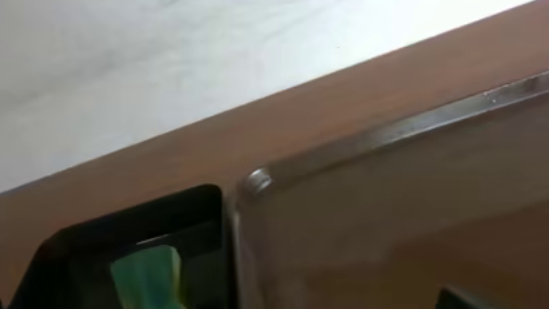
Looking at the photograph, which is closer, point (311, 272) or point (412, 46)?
point (311, 272)

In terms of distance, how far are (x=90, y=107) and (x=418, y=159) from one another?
0.440 meters

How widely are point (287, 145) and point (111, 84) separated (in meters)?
0.272

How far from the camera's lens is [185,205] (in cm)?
39.1

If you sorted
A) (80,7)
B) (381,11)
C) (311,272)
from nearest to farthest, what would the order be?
(311,272), (80,7), (381,11)

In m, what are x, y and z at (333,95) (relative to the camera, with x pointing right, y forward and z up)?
(0.072, 0.563, 0.074)

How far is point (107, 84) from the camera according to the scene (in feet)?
1.912

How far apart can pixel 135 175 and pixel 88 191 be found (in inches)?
2.68

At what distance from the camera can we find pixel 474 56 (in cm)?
53.8

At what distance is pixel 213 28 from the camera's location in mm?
572

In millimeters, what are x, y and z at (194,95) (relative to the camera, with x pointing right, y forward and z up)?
(-115, 610, 84)

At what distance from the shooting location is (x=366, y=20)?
60.0 cm

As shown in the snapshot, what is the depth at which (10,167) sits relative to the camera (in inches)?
24.26

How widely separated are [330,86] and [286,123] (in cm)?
9.4

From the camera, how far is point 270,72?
24.12 inches

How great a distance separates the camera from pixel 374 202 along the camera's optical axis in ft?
1.210

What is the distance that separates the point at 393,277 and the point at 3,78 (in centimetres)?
55.1

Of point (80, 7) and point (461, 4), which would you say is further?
point (461, 4)

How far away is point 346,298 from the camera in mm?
296

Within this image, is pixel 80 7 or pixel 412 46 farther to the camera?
pixel 412 46

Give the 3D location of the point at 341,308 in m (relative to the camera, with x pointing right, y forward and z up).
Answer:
(0.043, 0.291, -0.101)

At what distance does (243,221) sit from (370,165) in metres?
0.128

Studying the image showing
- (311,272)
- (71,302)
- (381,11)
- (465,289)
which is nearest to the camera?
(465,289)
